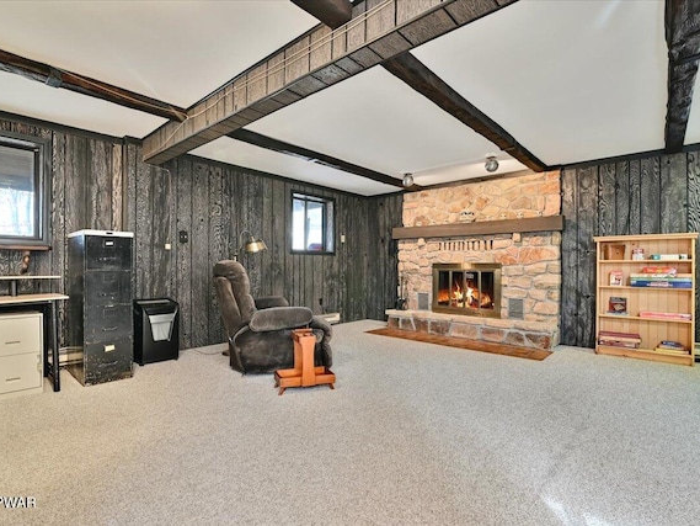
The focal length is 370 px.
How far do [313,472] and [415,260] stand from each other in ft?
15.9

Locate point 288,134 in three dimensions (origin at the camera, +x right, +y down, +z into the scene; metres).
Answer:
(-0.66, -1.36, 3.92)

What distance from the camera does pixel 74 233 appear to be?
3.36 meters

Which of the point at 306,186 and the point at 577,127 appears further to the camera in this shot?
the point at 306,186

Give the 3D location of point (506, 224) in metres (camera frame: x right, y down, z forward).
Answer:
(2.20, -0.54, 5.34)

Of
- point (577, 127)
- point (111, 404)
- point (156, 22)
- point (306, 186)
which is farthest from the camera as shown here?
point (306, 186)

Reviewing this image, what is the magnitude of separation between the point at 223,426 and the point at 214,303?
8.81 ft

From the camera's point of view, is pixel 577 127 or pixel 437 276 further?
pixel 437 276

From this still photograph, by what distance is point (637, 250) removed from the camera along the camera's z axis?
4549 mm

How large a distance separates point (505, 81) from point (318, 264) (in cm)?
414

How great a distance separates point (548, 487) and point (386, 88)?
271 centimetres

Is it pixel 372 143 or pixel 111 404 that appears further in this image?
pixel 372 143

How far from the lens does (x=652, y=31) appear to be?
2205 millimetres

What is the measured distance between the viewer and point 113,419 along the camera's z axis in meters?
2.45

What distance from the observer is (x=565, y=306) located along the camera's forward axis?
5112 millimetres

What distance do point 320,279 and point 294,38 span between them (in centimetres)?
440

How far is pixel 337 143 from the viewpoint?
4.19 meters

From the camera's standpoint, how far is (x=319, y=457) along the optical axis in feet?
6.61

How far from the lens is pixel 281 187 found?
18.6ft

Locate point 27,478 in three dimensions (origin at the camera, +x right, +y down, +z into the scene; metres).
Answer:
(-1.58, 1.05, 1.77)

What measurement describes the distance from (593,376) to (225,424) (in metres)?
3.33

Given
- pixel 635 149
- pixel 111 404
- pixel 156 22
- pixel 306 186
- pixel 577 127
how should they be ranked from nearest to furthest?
pixel 156 22 → pixel 111 404 → pixel 577 127 → pixel 635 149 → pixel 306 186

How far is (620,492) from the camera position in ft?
5.85
